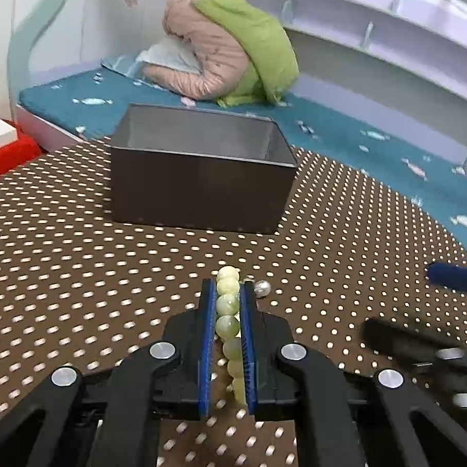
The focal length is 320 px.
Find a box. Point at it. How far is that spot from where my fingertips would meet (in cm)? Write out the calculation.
Where the fingertips would meet: at (226, 293), depth ≈ 13.1 cm
Box: at (201, 188), depth ≈ 23.5 cm
Forward = object depth - fingertip depth = 23.5 - 13.1 = 10.4 cm
Right of the fingertips ≈ -1.9 cm
Down from the fingertips ≈ -5.1 cm
Total distance = √(forward² + right² + down²) = √(10.4² + (-1.9)² + (-5.1)²) = 11.7 cm
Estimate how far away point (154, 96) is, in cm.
129.7
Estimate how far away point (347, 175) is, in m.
0.389
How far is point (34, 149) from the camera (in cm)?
104.6
